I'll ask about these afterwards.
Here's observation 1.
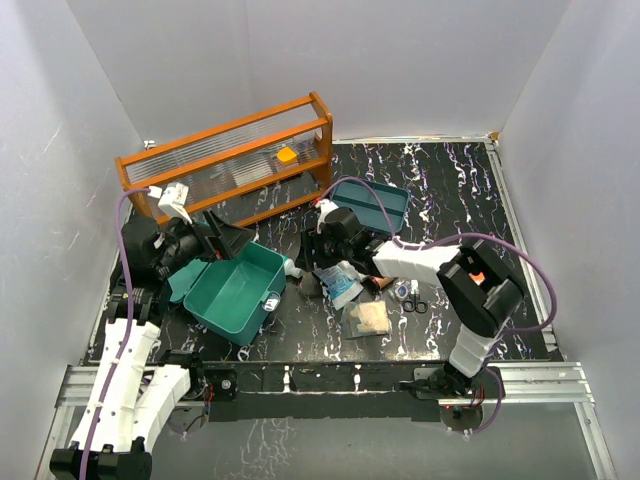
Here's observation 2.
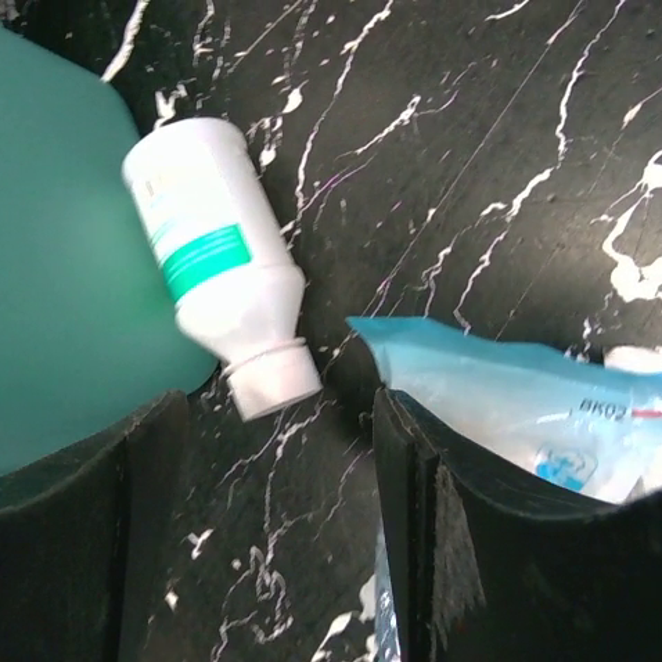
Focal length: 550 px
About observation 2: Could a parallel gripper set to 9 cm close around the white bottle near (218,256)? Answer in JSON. {"answer": true}
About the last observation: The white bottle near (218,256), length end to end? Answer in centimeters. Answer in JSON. {"answer_cm": 10.0}
